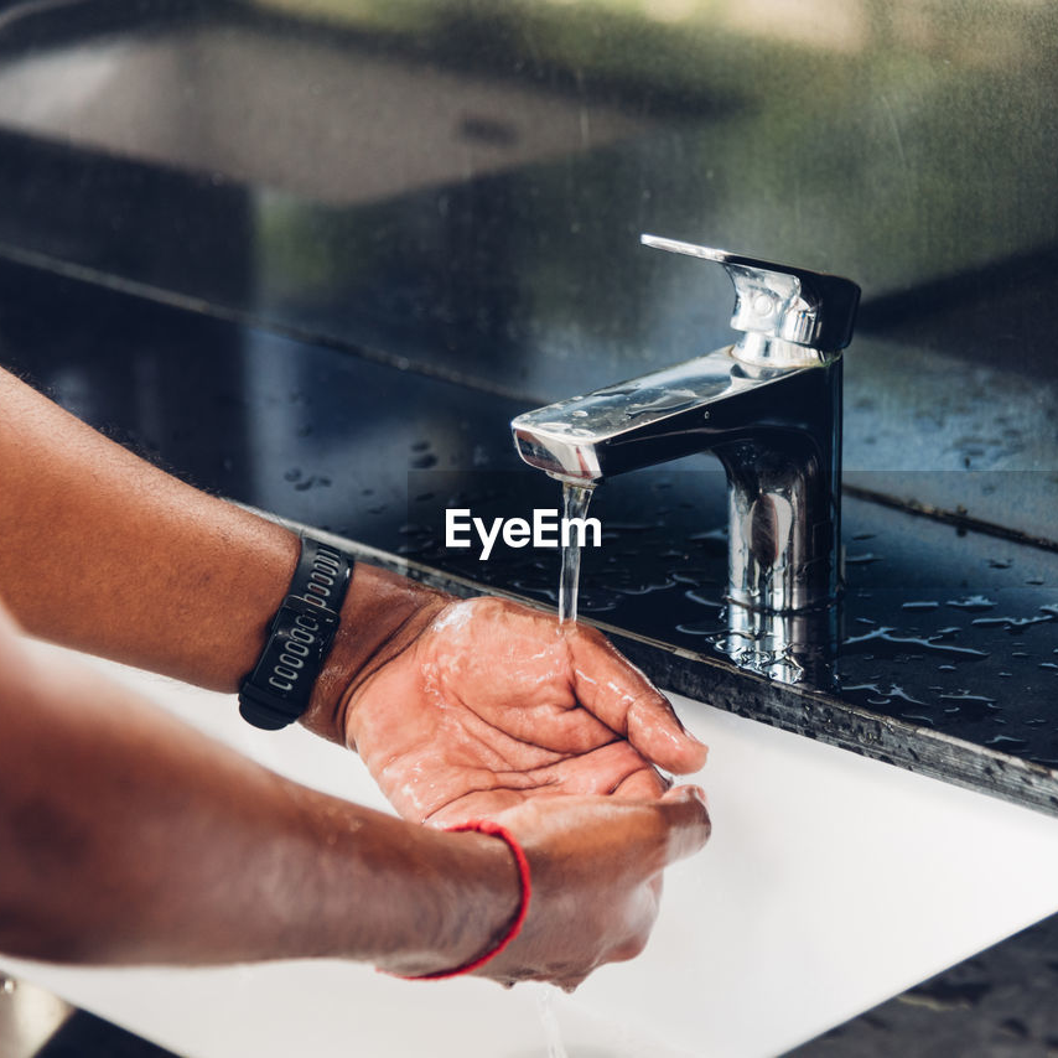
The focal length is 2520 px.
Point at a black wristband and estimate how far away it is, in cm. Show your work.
Location: (297, 638)
Edges: (262, 727), (335, 548)
Size in the image = sqrt((335 - 262)^2 + (727 - 548)^2) = 193 px
Real size: about 7.1 cm
Depth = focal length * real size / size in the image = 2520 * 7.1 / 193 = 92.7 cm
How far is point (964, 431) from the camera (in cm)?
101.5
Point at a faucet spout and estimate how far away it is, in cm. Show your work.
Location: (751, 446)
Edges: (694, 247), (794, 680)
Size in the image = sqrt((794 - 694)^2 + (680 - 247)^2) = 444 px
Real size: about 16.0 cm
Depth = focal length * real size / size in the image = 2520 * 16.0 / 444 = 90.8 cm
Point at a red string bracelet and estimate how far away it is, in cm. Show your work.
Location: (517, 916)
Edges: (471, 973), (511, 835)
Size in the image = sqrt((511 - 471)^2 + (973 - 835)^2) = 144 px
Real size: about 4.4 cm
Depth = focal length * real size / size in the image = 2520 * 4.4 / 144 = 77.0 cm
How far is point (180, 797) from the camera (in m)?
0.675
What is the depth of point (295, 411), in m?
1.164
